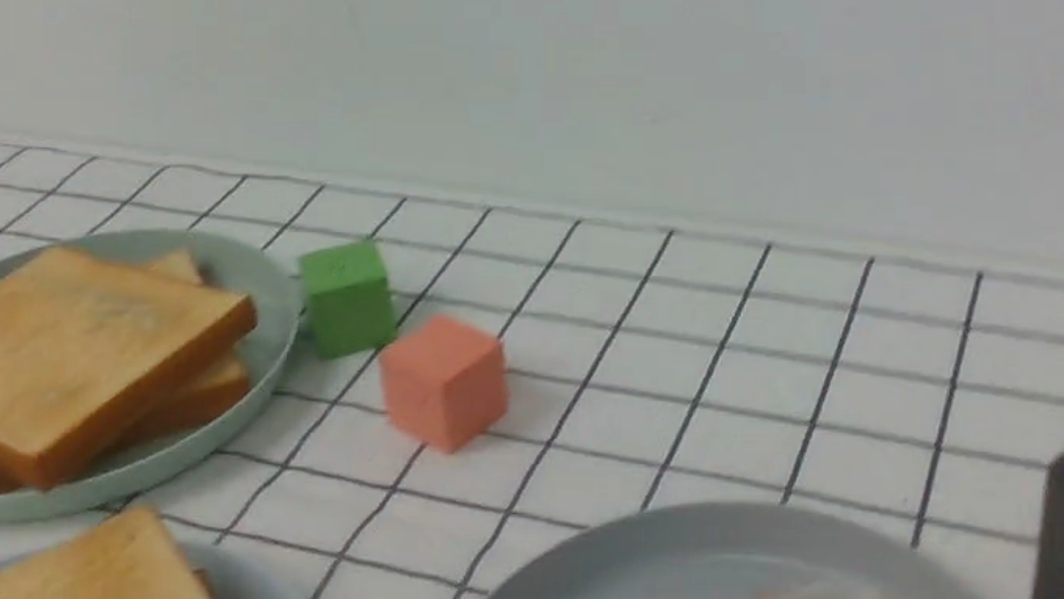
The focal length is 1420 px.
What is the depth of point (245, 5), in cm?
72.6
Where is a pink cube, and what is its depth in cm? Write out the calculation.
Pixel: (442, 363)
Edge pixels: (390, 419), (500, 347)
Size in the image = √((500 − 390)² + (419 − 347)²) = 131 px
Real size ≈ 5.6 cm
Depth = focal length × real size ÷ size in the image = 1420 × 5.6 ÷ 131 = 60.7 cm
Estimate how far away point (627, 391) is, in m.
0.588
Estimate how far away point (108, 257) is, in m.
0.686
